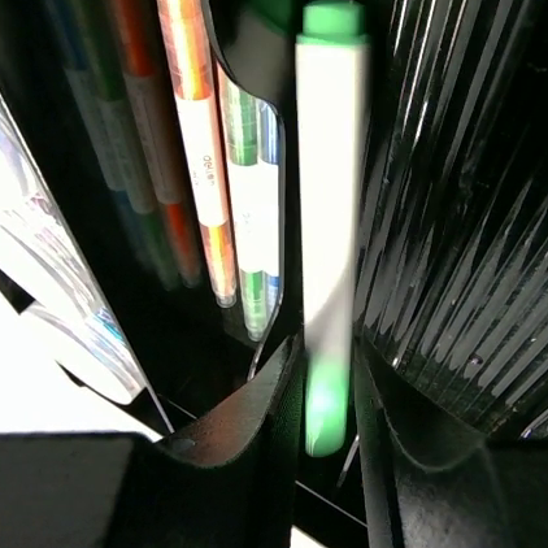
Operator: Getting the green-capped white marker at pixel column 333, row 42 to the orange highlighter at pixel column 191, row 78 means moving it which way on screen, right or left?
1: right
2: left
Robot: 2
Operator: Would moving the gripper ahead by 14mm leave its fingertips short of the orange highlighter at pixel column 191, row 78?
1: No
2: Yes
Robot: 2
